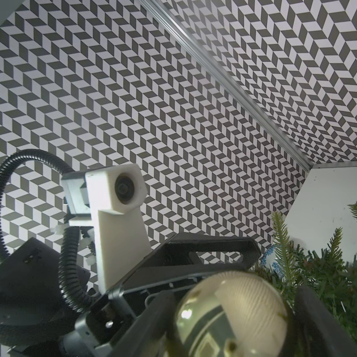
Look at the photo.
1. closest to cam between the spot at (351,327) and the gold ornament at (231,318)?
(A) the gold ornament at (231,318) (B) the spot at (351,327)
(A)
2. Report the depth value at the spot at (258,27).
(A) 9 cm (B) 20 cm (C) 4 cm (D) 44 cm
(D)
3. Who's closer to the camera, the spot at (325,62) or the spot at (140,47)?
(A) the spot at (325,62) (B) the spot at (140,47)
(A)
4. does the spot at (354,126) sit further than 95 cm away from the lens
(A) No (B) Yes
(A)
